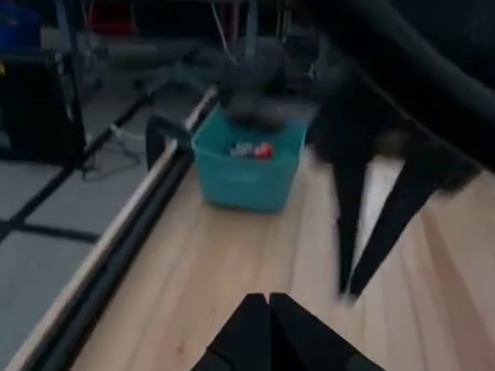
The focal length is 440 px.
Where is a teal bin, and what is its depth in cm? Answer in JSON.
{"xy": [245, 184], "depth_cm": 41.1}
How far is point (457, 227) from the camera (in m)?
0.419
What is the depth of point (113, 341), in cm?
30.2
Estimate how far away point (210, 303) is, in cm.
33.3
